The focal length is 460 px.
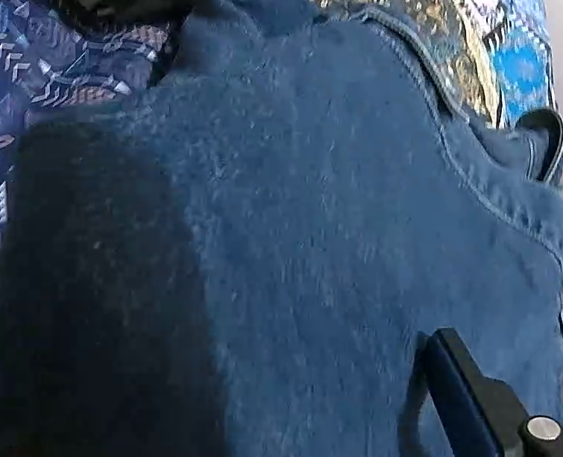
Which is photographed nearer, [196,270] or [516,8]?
[196,270]

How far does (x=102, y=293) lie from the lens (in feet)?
0.263

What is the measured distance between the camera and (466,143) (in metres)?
0.197

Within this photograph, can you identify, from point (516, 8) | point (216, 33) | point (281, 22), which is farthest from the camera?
point (516, 8)

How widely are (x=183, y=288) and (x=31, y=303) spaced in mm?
30

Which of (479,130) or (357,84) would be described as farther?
(479,130)

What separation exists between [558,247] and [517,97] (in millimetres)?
255

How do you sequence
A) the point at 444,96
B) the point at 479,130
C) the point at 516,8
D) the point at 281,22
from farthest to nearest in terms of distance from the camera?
the point at 516,8, the point at 479,130, the point at 444,96, the point at 281,22

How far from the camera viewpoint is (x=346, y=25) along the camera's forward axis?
0.491 ft

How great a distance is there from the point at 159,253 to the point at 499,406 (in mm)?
73

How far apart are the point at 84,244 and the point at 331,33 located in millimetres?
106

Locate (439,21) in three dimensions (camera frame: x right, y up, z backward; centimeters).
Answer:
(10.0, 13.3, -26.0)

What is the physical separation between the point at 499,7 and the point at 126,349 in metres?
0.491

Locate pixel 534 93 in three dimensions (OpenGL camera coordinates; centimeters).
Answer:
(27.5, 14.8, -43.2)

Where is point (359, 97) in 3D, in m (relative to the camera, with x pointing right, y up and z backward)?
(0.024, 0.041, -0.138)

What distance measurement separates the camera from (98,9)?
0.146 meters

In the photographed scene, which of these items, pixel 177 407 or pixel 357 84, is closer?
pixel 177 407

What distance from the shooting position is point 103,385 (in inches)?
2.99

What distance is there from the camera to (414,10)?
0.828ft

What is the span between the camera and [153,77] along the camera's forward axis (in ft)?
0.476

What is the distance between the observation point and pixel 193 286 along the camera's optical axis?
3.42 inches

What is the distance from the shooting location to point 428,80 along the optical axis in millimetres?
176

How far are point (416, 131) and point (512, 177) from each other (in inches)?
3.68
